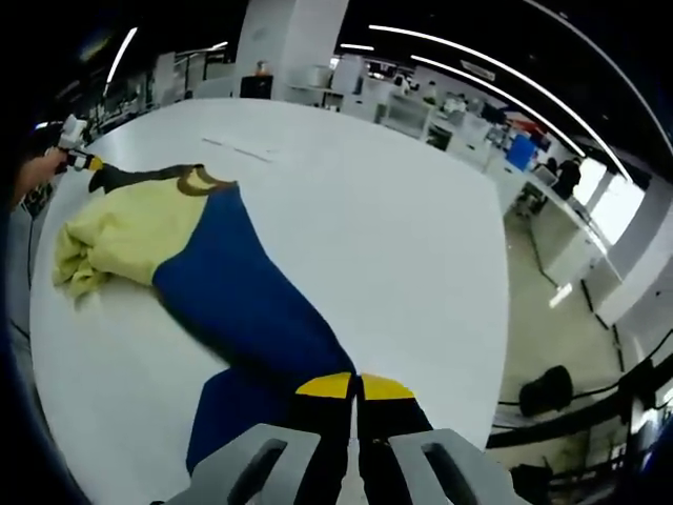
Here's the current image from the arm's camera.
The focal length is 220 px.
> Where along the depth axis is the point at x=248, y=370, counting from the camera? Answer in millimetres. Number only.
136
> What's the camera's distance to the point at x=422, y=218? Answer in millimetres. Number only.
314
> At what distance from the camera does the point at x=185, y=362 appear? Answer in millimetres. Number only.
127
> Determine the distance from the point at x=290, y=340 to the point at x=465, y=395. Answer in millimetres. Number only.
153
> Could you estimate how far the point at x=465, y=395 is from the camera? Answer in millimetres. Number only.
150
